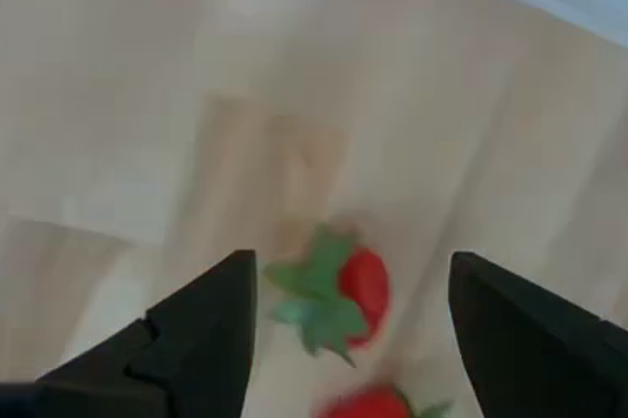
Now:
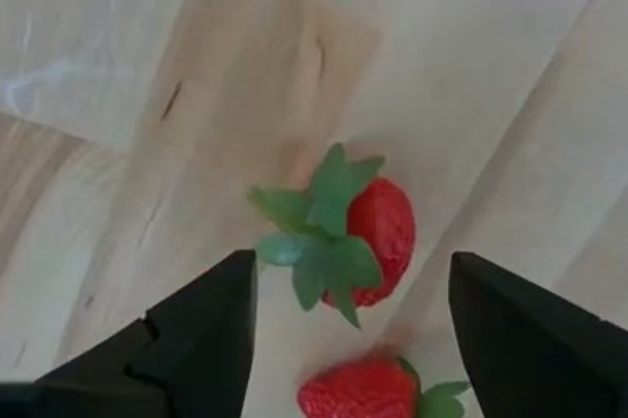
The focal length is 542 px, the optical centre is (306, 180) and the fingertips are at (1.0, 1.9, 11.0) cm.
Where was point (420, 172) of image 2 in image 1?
[390, 236]
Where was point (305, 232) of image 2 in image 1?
[305, 296]
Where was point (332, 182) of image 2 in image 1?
[322, 254]
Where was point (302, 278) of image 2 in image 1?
[305, 332]
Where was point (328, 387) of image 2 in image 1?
out of view
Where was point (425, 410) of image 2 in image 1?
out of view
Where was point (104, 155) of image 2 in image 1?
[141, 251]
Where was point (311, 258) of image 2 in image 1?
[311, 316]
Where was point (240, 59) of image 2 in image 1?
[242, 168]
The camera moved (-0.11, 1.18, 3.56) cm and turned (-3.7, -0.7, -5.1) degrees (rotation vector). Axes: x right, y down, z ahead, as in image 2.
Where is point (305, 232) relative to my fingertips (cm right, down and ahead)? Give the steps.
Match in image 1: (305, 296)
Lens distortion: small
Without the rotation = (305, 296) rotated by (3.7, 0.7, 5.1) degrees = (303, 260)
Shift in y = 260 - 232 = 28 px
Pixels from centre = 260 - 180 = 80 px
Depth = (focal length · move down - pixels from centre · move ahead) / shift = (542 · 1.18 - 80 · 3.56) / 28 = (639.56 - 284.8) / 28 = 354.76 / 28 = 12.7 cm
Right of the camera = (x - centre x) · depth / focal length = (305 - 306) · 12.7 / 542 = 0.0 cm
Down from the camera = (y - centre y) · depth / focal length = (232 - 180) · 12.7 / 542 = 1.2 cm
Offset = (right, down, depth) - fingertips = (0.0, 1.2, 12.7) - (1.0, 1.9, 11.0) = (-1.0, -0.7, 1.7) cm
Would the fingertips close on that exact spot? no
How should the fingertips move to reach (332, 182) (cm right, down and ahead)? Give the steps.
Match in image 1: (322, 254)
Lens distortion: small
Without the rotation = (322, 254) rotated by (3.7, 0.7, 5.1) degrees = (323, 220)
Shift in y = 220 - 182 = 38 px
Pixels from centre = 220 - 180 = 40 px
Depth = (focal length · move down - pixels from centre · move ahead) / shift = (542 · 1.18 - 40 · 3.56) / 38 = (639.56 - 142.4) / 38 = 497.16 / 38 = 13.1 cm
Right of the camera = (x - centre x) · depth / focal length = (332 - 306) · 13.1 / 542 = 0.6 cm
Down from the camera = (y - centre y) · depth / focal length = (182 - 180) · 13.1 / 542 = 0.0 cm
Offset = (right, down, depth) - fingertips = (0.6, 0.0, 13.1) - (1.0, 1.9, 11.0) = (-0.4, -1.9, 2.1) cm
Would the fingertips close on that exact spot? no
